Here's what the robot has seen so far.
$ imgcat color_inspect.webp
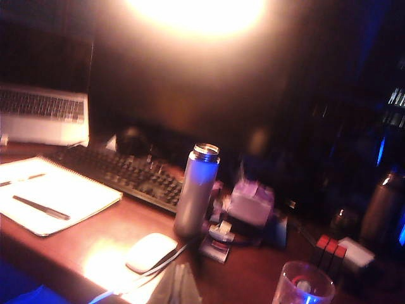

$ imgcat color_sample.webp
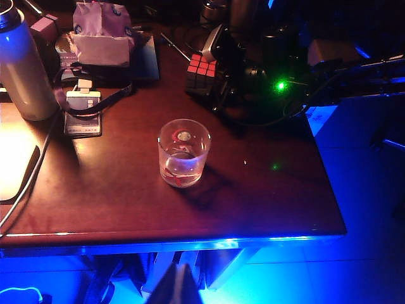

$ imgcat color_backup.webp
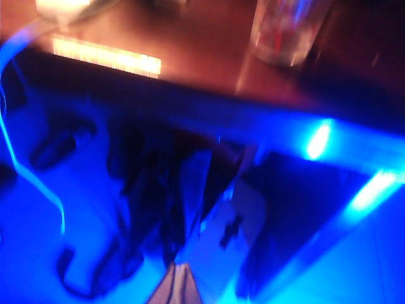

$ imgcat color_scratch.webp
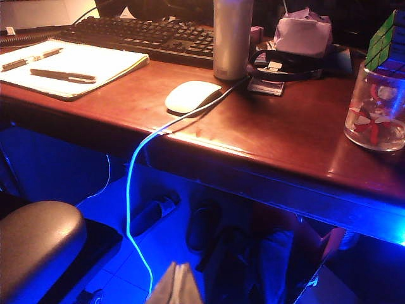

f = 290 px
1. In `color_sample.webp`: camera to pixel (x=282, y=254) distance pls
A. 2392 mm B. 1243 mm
B. 1243 mm
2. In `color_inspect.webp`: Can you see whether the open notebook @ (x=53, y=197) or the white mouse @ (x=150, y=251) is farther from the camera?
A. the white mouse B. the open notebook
B. the open notebook
